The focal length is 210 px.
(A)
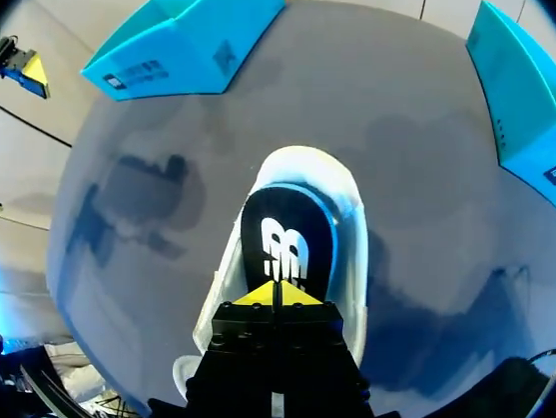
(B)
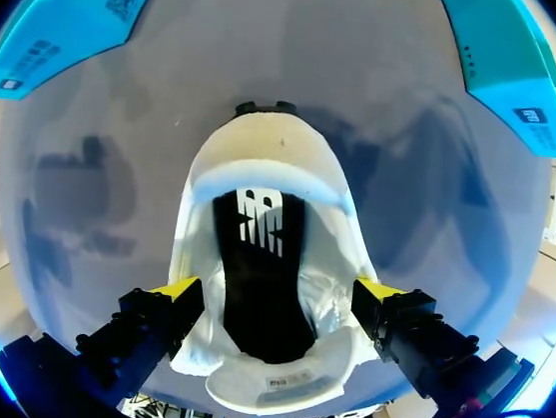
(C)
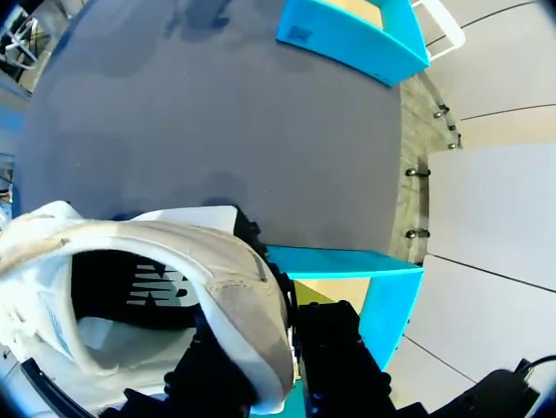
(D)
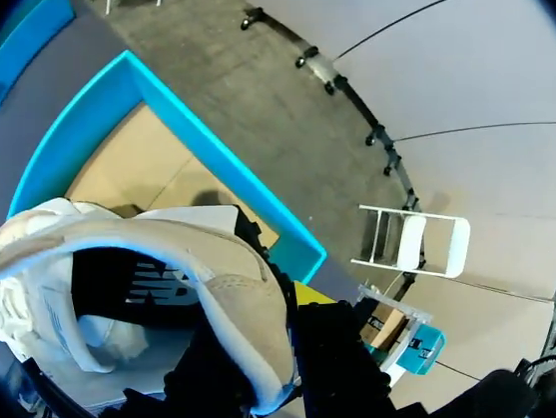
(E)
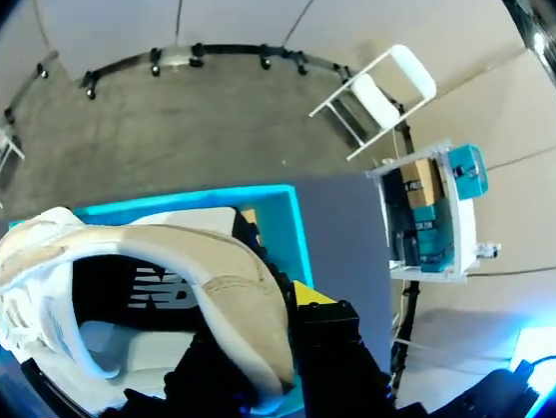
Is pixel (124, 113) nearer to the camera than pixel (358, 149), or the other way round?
pixel (124, 113)
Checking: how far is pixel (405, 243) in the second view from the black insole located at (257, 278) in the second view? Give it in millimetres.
159 millimeters
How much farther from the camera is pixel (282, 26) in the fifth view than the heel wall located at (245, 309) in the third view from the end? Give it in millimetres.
1020 millimeters
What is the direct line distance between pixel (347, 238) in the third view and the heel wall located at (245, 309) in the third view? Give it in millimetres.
370 millimeters
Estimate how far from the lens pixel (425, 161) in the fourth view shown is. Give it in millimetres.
1430 millimeters
